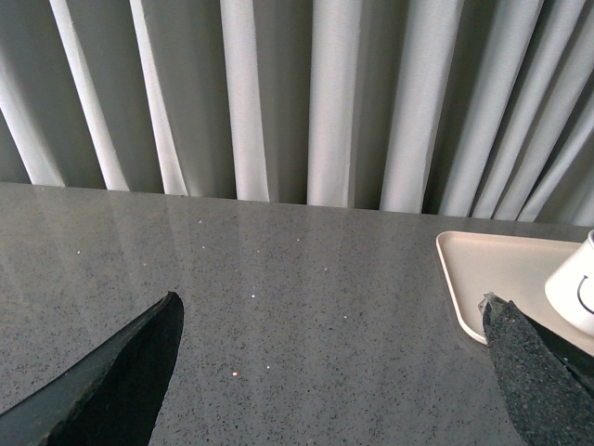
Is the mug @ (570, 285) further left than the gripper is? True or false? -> false
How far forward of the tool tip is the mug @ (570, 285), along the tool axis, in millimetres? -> Estimated 245 mm.
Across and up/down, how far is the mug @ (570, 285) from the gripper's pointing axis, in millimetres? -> It's 298 mm right and 191 mm down in the gripper's frame.
